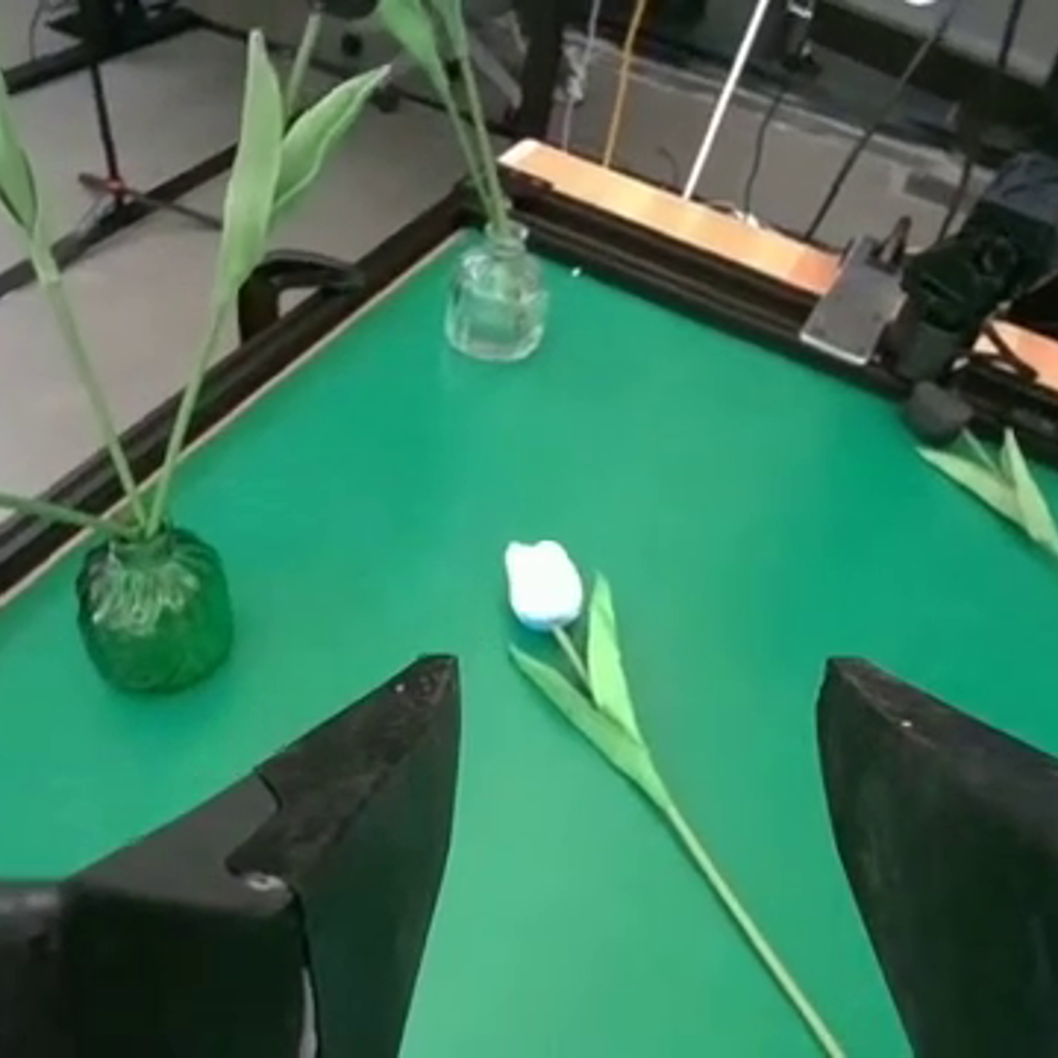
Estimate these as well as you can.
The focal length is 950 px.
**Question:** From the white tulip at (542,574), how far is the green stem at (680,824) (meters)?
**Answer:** 0.137 meters.

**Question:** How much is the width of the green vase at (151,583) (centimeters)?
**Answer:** 6.1 centimeters.

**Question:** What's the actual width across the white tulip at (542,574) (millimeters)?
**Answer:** 36 millimeters.

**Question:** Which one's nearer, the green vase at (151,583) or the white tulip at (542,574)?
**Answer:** The green vase.

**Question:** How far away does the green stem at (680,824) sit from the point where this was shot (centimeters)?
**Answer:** 42.2 centimeters.

